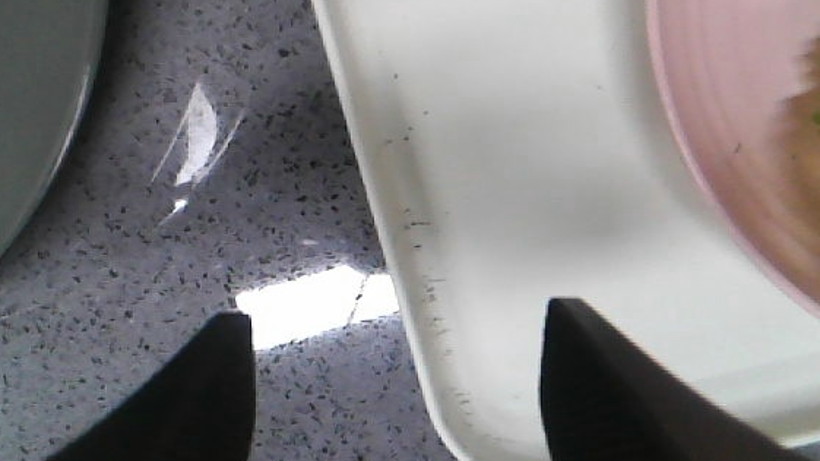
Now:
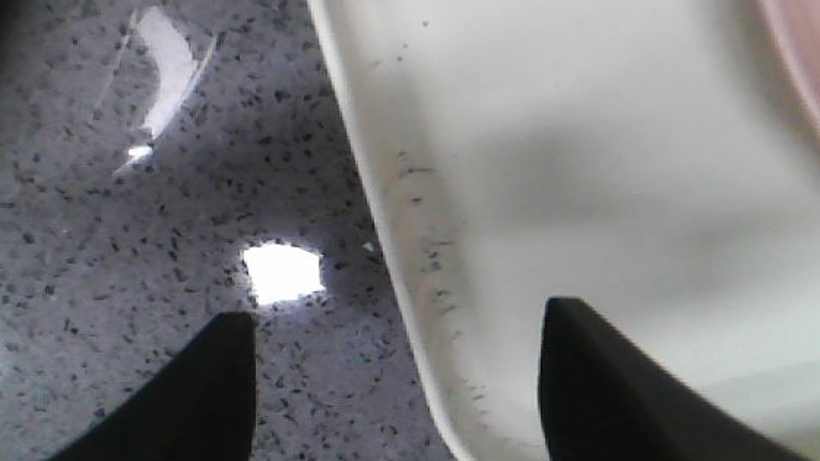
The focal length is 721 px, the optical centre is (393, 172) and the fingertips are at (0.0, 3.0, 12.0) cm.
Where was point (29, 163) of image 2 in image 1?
[117, 214]
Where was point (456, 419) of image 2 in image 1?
[448, 418]
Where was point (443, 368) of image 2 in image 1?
[437, 378]
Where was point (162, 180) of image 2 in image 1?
[221, 228]
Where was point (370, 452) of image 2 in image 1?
[379, 447]
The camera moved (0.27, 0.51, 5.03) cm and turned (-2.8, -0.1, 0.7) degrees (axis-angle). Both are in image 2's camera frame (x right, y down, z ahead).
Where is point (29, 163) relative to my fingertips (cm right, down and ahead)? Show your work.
Same point in image 1: (117, 214)
Lens distortion: small
Corrected for the turn = (117, 214) rotated by (2.8, 0.1, -0.7) degrees = (119, 182)
Disparity in x = 119 - 29 = 90 px
Pixels from centre = 119 - 393 = -274 px
Depth = (focal length * move right - pixels from centre * move ahead) / disparity = (721 * 0.27 - (-274) * 5.03) / 90 = (194.67 - (-1378.22)) / 90 = 1572.89 / 90 = 17.5 cm
Right of the camera = (x - centre x) * depth / focal length = (29 - 393) * 17.5 / 721 = -8.8 cm
Down from the camera = (y - centre y) * depth / focal length = (163 - 172) * 17.5 / 721 = -0.2 cm
From the fingertips = (right, down, depth) - fingertips = (-8.8, -0.2, 17.5) - (0.0, 3.0, 12.0) = (-8.8, -3.2, 5.5) cm
Between the fingers? no
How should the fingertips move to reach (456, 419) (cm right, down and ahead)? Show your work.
Same point in image 1: (448, 418)
Lens distortion: small
Corrected for the turn = (448, 418) rotated by (2.8, 0.1, -0.7) degrees = (451, 379)
Disparity in y = 379 - 419 = -40 px
Pixels from centre = 379 - 172 = 207 px
Depth = (focal length * move down - pixels from centre * move ahead) / disparity = (721 * 0.51 - 207 * 5.03) / (-40) = (367.71 - 1041.21) / (-40) = -673.5 / (-40) = 16.8 cm
Right of the camera = (x - centre x) * depth / focal length = (456 - 393) * 16.8 / 721 = 1.5 cm
Down from the camera = (y - centre y) * depth / focal length = (419 - 172) * 16.8 / 721 = 5.8 cm
From the fingertips = (right, down, depth) - fingertips = (1.5, 5.8, 16.8) - (0.0, 3.0, 12.0) = (1.5, 2.8, 4.8) cm
Between the fingers? no
